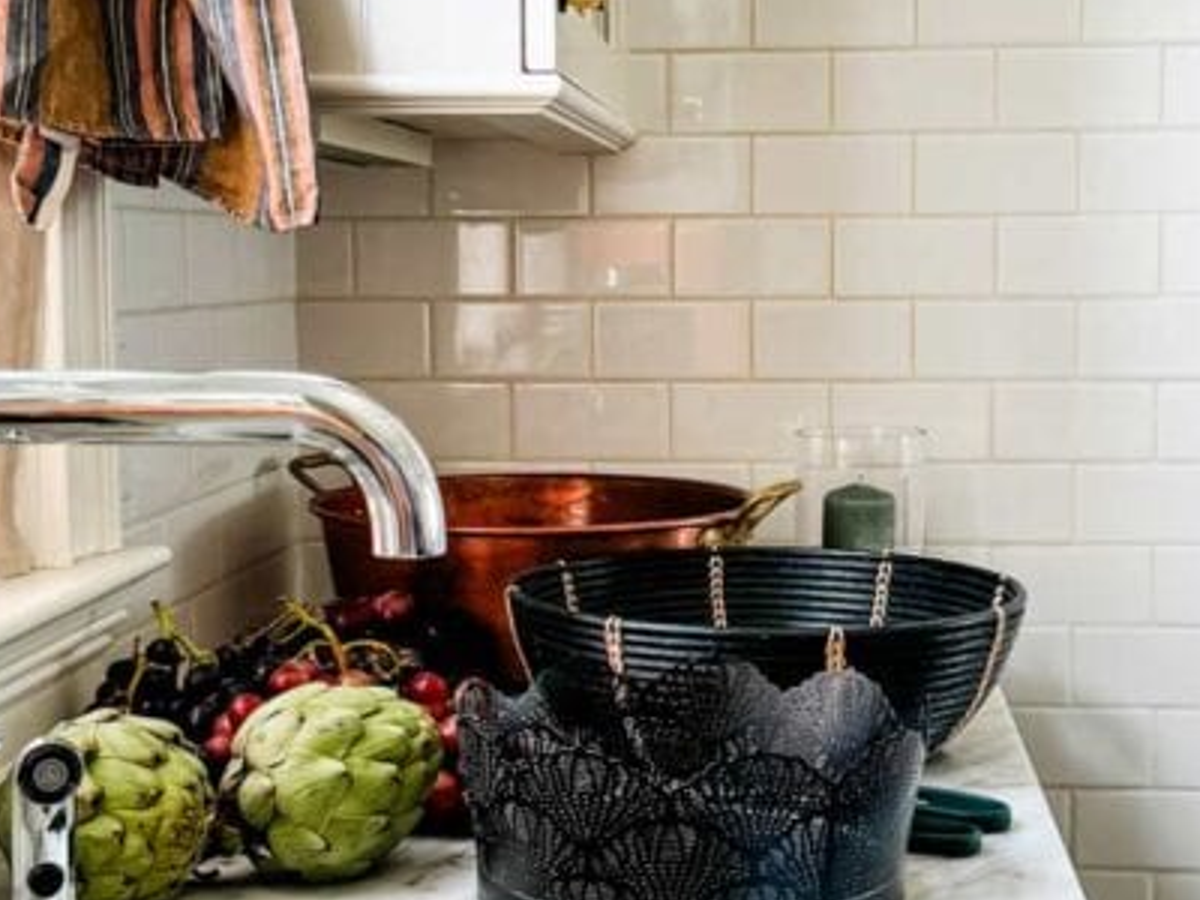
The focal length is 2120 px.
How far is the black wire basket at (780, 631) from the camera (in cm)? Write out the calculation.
Endpoints: (522, 575), (1005, 670)
True size: about 35.3 cm
Size in pixels = sqrt((1005 - 522)^2 + (670 - 575)^2) = 492 px
Depth = focal length * true size / size in pixels = 2120 * 35.3 / 492 = 152.1 cm
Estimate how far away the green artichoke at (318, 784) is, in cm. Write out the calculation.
Endpoints: (218, 784), (438, 782)
True size: about 13.4 cm
Size in pixels = sqrt((438 - 218)^2 + (784 - 782)^2) = 220 px
Depth = focal length * true size / size in pixels = 2120 * 13.4 / 220 = 129.1 cm
